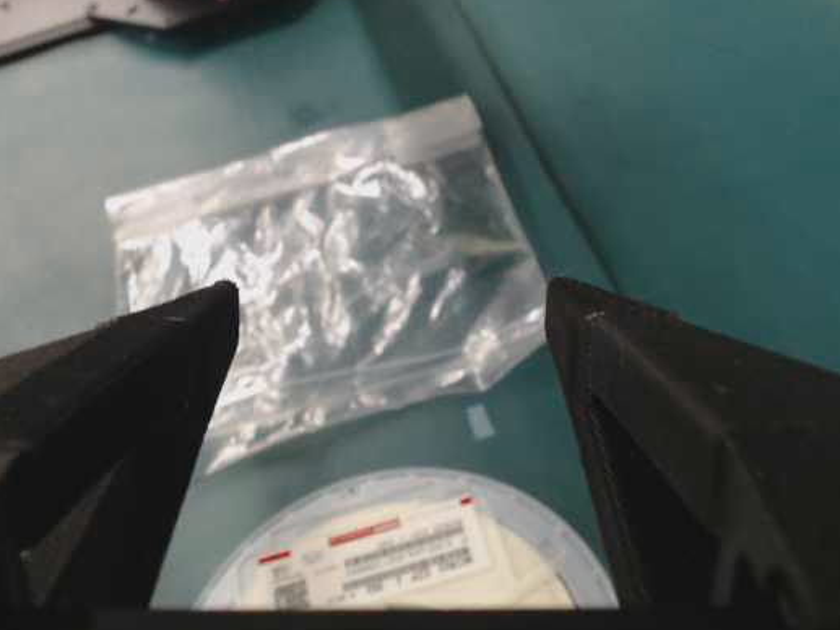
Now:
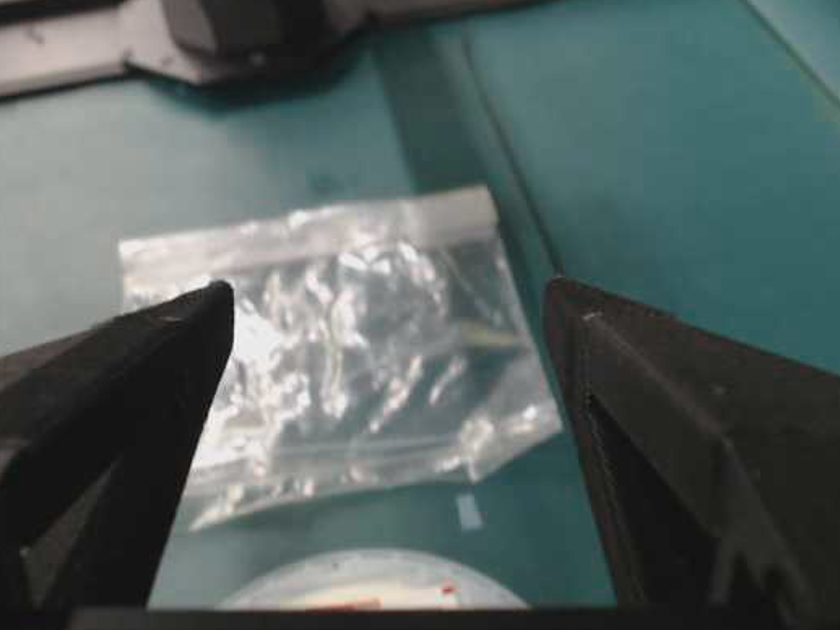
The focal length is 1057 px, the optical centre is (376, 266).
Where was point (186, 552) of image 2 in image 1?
[204, 497]
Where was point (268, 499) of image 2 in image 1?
[280, 433]
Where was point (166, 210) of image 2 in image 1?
[149, 160]
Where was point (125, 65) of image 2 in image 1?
[92, 19]
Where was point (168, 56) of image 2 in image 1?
[133, 4]
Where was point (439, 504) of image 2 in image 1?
[450, 416]
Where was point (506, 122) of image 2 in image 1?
[481, 27]
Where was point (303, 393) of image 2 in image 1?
[303, 325]
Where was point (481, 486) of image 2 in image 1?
[490, 393]
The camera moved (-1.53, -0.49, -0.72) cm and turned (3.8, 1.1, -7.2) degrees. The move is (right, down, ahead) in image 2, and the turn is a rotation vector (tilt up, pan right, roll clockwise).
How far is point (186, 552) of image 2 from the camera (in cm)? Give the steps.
Match in image 1: (204, 497)
Lens distortion: small
With the camera's turn undone = (204, 497) rotated by (-3.8, -1.1, 7.2) degrees = (148, 547)
Parallax in x = 148 − 186 = -38 px
Pixels from centre = 148 − 376 = -228 px
Depth = (focal length × move right − pixels from centre × move ahead) ÷ parallax = (1057 × (-1.53) − (-228) × (-0.72)) ÷ (-38) = (-1617.21 − 164.16) ÷ (-38) = -1781.37 ÷ (-38) = 46.9 cm
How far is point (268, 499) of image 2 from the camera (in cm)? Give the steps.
Match in image 1: (280, 433)
Lens distortion: small
With the camera's turn undone = (280, 433) rotated by (-3.8, -1.1, 7.2) degrees = (233, 491)
Parallax in x = 233 − 268 = -35 px
Pixels from centre = 233 − 376 = -143 px
Depth = (focal length × move right − pixels from centre × move ahead) ÷ parallax = (1057 × (-1.53) − (-143) × (-0.72)) ÷ (-35) = (-1617.21 − 102.96) ÷ (-35) = -1720.17 ÷ (-35) = 49.1 cm
